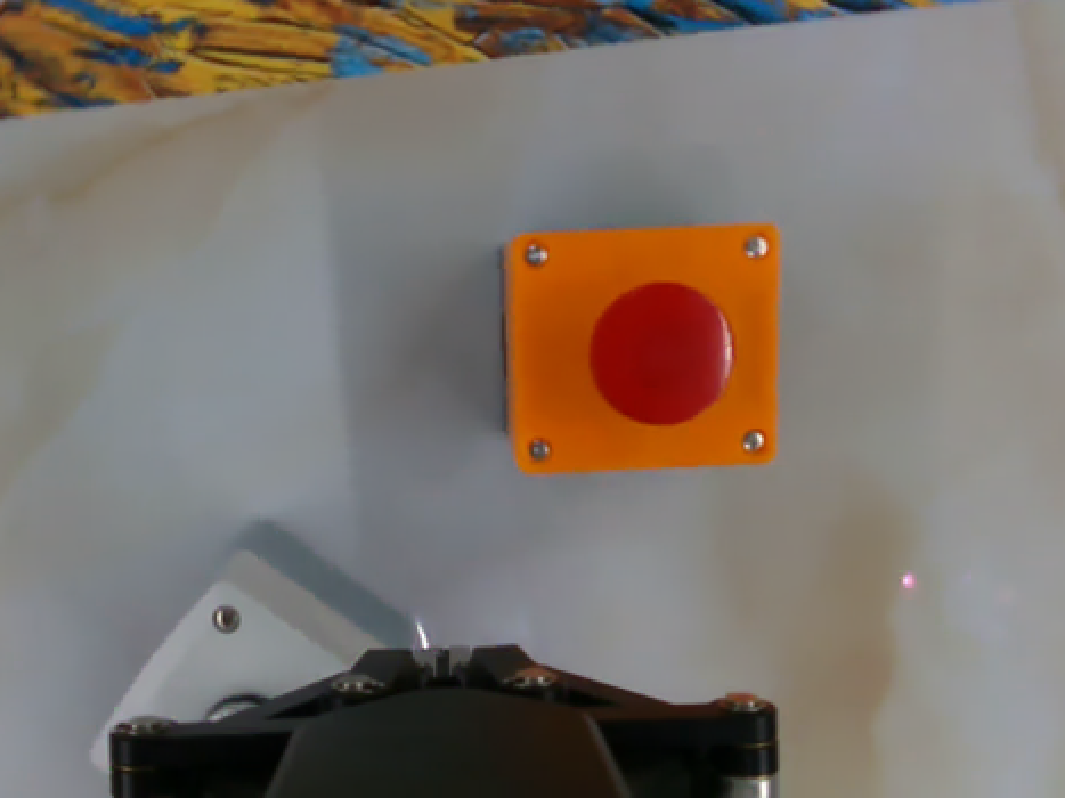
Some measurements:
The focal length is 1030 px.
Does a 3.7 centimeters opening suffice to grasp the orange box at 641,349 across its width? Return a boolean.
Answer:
false
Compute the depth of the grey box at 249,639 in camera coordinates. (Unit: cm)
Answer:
Depth: 30.5 centimeters.
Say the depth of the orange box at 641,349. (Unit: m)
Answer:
About 0.285 meters from the camera.
